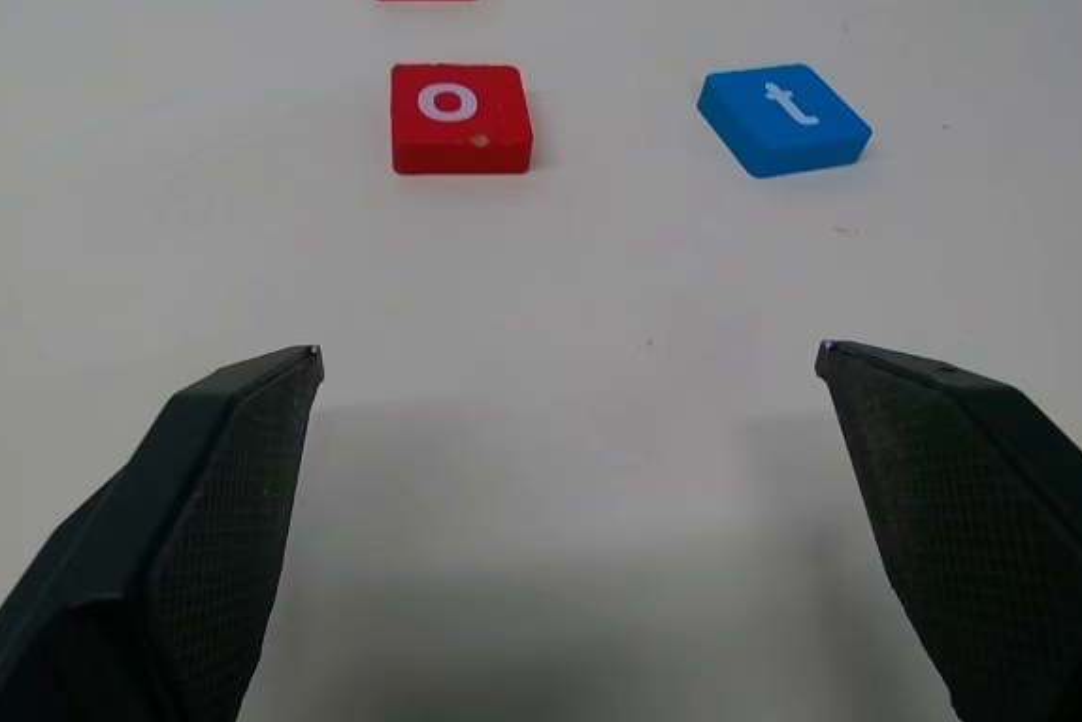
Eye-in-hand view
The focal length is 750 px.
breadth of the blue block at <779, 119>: 35 mm
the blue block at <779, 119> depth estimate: 185 mm
